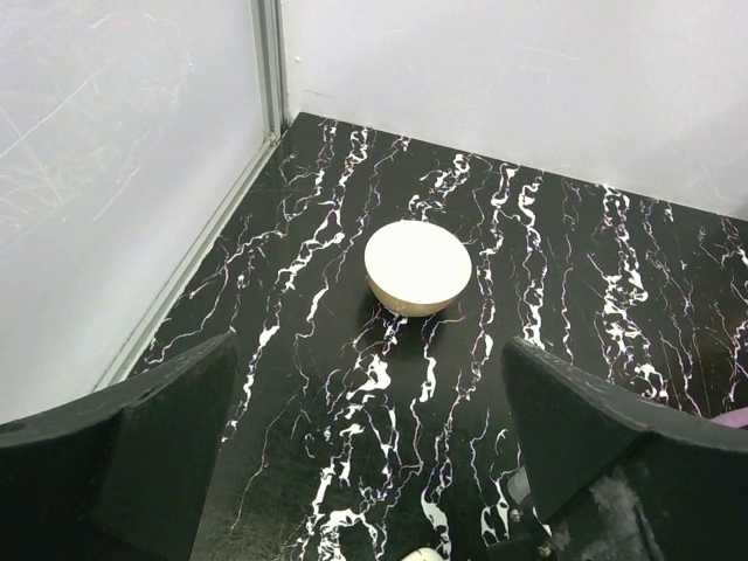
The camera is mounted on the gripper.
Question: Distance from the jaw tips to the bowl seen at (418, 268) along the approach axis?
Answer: 0.272 metres.

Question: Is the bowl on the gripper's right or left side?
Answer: Right.

